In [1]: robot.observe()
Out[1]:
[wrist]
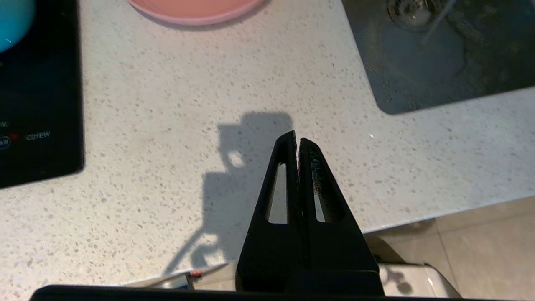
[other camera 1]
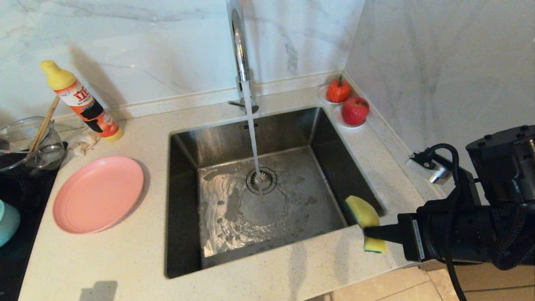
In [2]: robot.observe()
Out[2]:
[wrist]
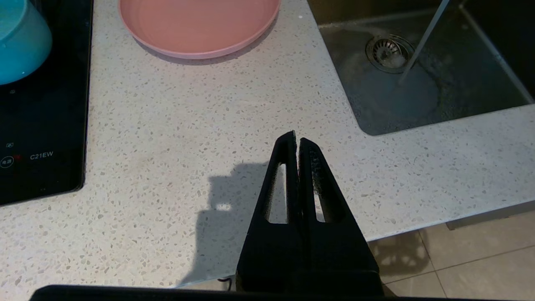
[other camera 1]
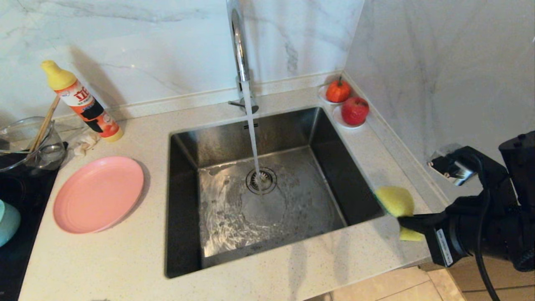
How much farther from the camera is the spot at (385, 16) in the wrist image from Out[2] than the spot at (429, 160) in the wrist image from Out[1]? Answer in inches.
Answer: 15.0 inches
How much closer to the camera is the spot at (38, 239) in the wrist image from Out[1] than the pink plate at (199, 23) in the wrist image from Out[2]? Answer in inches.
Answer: 4.4 inches
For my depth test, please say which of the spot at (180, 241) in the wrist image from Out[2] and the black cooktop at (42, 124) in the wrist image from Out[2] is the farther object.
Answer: the black cooktop at (42, 124) in the wrist image from Out[2]
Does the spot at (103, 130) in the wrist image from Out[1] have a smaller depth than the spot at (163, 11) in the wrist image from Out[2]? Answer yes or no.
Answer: yes
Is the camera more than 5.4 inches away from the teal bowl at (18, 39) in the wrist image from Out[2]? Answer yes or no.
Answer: yes
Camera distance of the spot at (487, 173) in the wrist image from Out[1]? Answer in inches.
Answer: 10.3 inches
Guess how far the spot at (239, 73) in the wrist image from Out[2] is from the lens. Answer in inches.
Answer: 13.0 inches
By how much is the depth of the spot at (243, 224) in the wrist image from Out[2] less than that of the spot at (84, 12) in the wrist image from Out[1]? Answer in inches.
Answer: 1.7 inches
